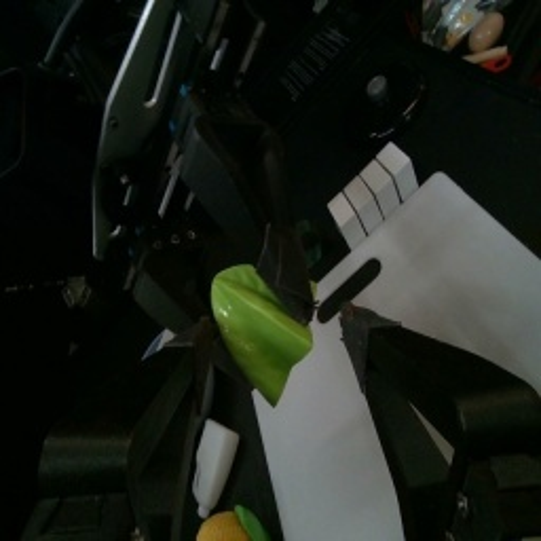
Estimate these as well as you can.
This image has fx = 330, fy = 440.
Question: Estimate the distance from the camera to the spot at pixel (499, 417). Report lengths in inches. Digits only.
Answer: 2.9

Question: Tell me how far into the scene the spot at pixel (527, 440) sits, measured from the camera. Report lengths in inches. Digits only.
Answer: 2.8

Question: Which is closest to the camera between the spot at pixel (491, 421) and the spot at pixel (427, 508)?
Answer: spot at pixel (491, 421)

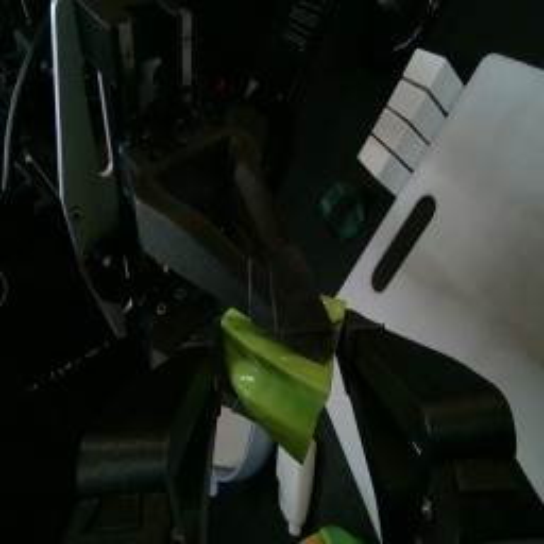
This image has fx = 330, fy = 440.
Question: Estimate the distance from the camera to the spot at pixel (94, 468). Report lengths in inches. Digits only.
Answer: 2.7

Question: Tell me how far into the scene the spot at pixel (94, 481) sits, measured from the camera. Report lengths in inches. Digits only.
Answer: 2.7

